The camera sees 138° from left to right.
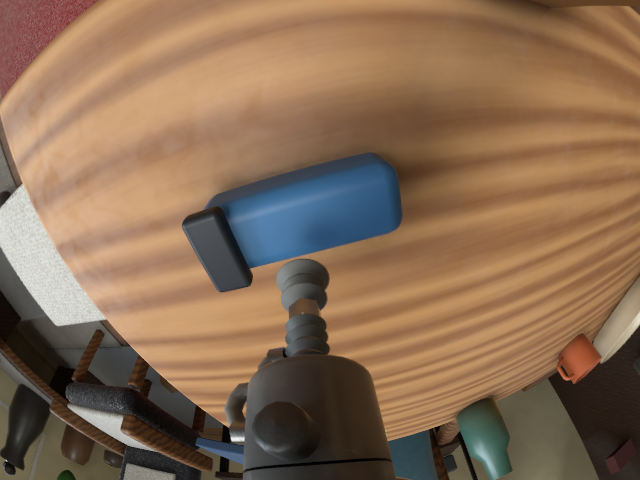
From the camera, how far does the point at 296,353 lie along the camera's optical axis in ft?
0.264

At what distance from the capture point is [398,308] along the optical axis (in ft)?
0.876

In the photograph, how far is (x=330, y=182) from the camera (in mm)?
147

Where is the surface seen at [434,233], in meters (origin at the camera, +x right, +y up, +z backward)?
(0.102, 0.006, -0.221)

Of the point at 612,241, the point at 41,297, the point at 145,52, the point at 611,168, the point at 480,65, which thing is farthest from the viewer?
the point at 41,297

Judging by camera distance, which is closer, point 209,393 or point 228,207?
point 228,207

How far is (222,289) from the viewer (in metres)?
0.162

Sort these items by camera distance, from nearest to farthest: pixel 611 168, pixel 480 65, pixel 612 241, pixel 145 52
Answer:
pixel 145 52, pixel 480 65, pixel 611 168, pixel 612 241

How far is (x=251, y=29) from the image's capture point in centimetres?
12.8

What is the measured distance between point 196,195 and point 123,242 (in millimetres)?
94

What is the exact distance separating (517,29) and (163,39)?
27.1 centimetres

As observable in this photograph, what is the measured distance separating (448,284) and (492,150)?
0.144 meters

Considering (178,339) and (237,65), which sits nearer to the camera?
(237,65)

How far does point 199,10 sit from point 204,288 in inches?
8.98

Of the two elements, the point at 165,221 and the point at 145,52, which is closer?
the point at 145,52

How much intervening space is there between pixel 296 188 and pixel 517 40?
0.731 ft

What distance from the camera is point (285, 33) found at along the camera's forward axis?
0.132m

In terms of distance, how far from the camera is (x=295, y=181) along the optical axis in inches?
5.97

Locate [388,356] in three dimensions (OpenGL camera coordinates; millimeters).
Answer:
(89, -151, -316)

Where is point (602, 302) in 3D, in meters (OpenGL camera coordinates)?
(0.723, -0.160, -0.389)

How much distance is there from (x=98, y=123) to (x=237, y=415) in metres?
0.218

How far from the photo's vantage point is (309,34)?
0.134m

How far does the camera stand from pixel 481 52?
0.461 feet
